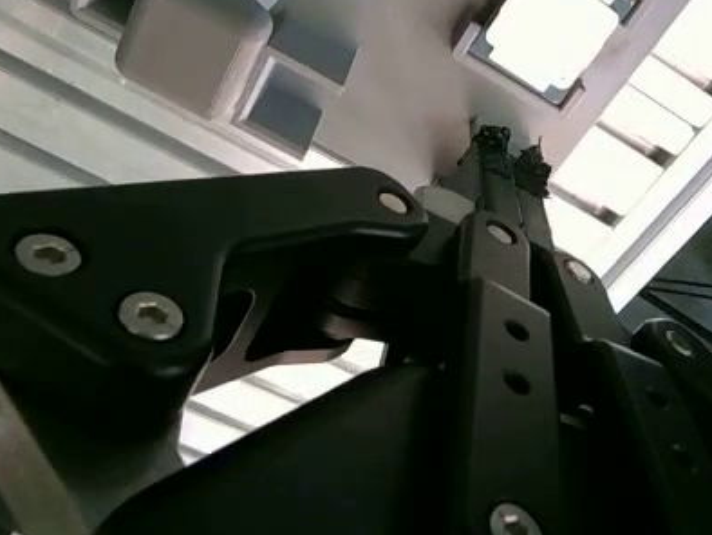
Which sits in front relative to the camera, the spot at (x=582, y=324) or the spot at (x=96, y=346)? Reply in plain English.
Of the spot at (x=96, y=346) and the spot at (x=582, y=324), the one nearer the lens is the spot at (x=96, y=346).
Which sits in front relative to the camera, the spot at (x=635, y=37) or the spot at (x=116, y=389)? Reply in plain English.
Of the spot at (x=116, y=389) and the spot at (x=635, y=37), the one nearer the lens is the spot at (x=116, y=389).
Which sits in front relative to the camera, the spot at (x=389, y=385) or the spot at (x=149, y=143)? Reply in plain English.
Of the spot at (x=149, y=143) and the spot at (x=389, y=385), the one nearer the lens is the spot at (x=389, y=385).
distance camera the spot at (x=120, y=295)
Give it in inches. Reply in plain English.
In camera coordinates, the spot at (x=120, y=295) has a depth of 3.1 inches.
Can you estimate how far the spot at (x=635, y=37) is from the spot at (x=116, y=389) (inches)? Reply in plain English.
The distance of the spot at (x=116, y=389) from the spot at (x=635, y=37) is about 11.0 inches.
